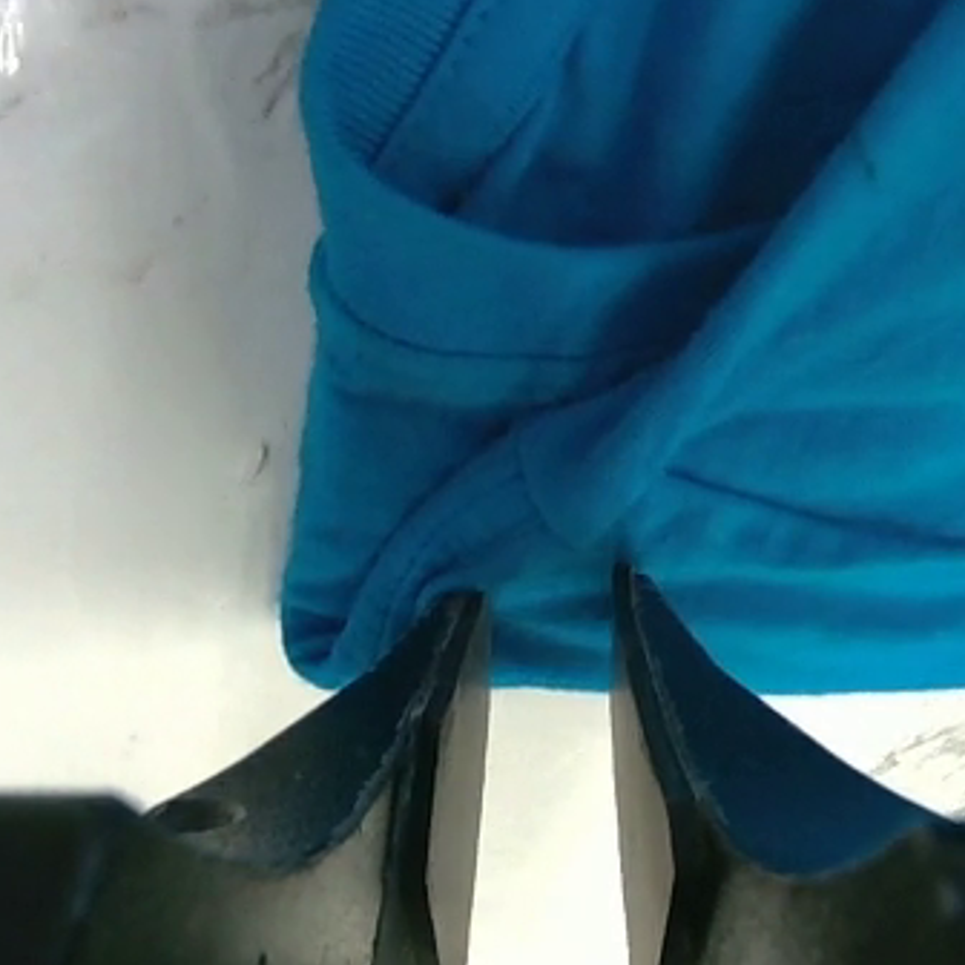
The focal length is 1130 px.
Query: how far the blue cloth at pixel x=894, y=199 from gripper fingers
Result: 2.7in.
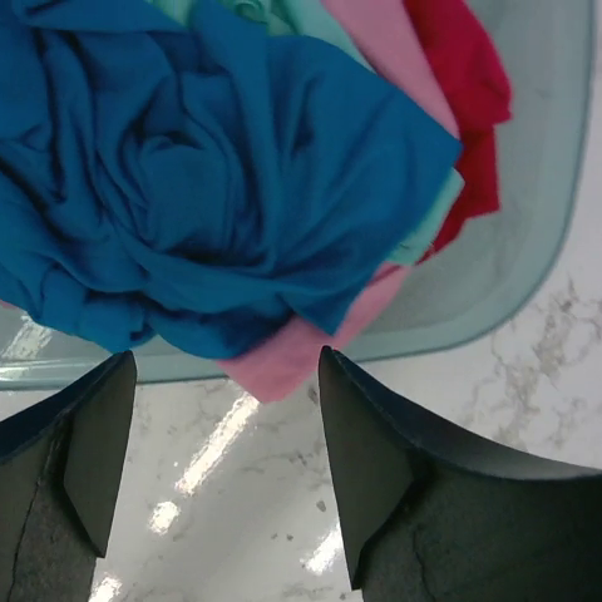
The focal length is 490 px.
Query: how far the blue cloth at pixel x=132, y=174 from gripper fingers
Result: 3.1in.
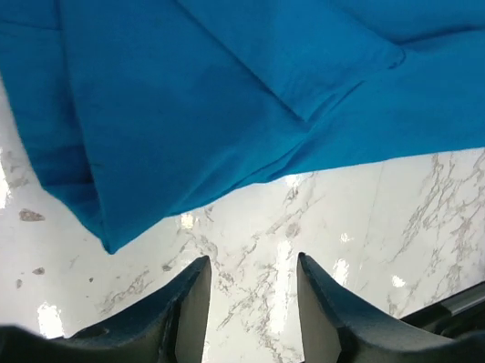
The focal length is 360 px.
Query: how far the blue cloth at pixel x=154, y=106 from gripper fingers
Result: 3.5in.
